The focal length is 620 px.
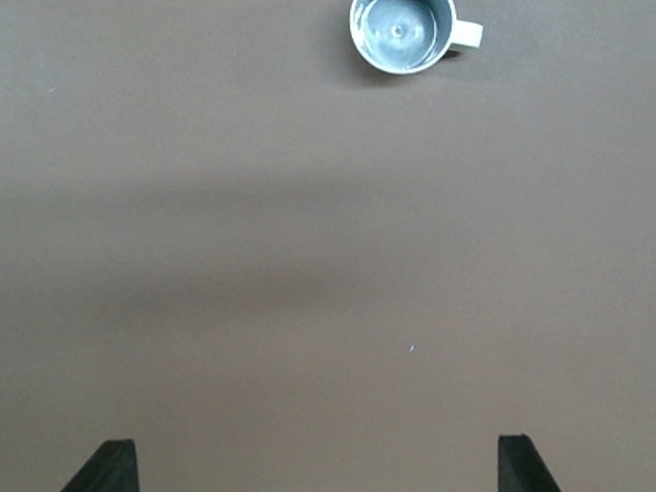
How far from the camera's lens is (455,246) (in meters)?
0.606

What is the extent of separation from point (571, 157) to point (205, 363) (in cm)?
42.7

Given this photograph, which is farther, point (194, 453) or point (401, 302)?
point (194, 453)

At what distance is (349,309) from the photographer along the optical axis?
0.632 m

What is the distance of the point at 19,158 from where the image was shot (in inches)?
24.30

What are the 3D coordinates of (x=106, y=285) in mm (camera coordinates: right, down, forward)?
(-227, 40, 644)

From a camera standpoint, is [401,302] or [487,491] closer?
[401,302]

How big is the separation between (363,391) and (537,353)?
0.186 metres

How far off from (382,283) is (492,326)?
121mm

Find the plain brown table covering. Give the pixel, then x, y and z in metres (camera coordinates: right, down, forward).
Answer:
(165, 157), at (-0.158, -0.087, 0.606)

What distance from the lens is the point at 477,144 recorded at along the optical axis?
580 mm

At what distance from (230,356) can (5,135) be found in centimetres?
31.4

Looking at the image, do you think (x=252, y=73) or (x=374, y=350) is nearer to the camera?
(x=252, y=73)

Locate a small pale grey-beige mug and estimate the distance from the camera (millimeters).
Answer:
[403,21], 542 millimeters

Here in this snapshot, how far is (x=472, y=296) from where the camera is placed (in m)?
0.618

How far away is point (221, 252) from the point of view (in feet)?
2.056

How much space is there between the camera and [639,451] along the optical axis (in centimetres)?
64.7

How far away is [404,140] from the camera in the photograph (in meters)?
0.584

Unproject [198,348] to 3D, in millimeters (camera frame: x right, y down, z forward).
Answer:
(-135, 108, 655)
